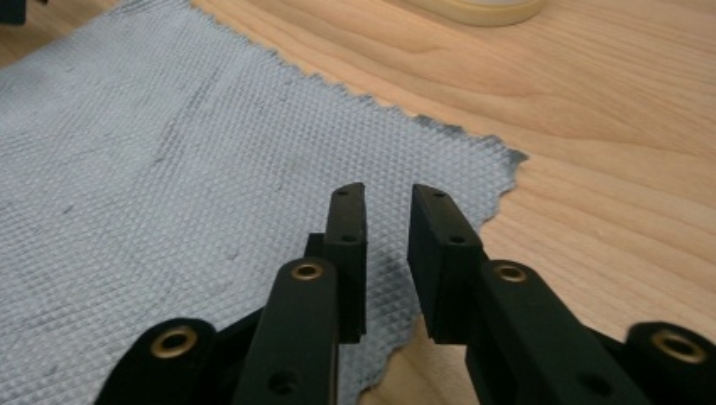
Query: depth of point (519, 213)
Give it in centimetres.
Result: 12.7 cm
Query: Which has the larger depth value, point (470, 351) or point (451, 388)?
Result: Point (451, 388)
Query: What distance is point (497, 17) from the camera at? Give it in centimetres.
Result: 18.0 cm
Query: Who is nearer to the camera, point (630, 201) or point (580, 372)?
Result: Point (580, 372)
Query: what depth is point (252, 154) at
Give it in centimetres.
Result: 14.9 cm
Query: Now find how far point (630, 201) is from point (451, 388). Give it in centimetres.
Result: 9.0 cm
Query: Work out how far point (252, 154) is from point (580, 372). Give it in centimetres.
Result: 13.1 cm
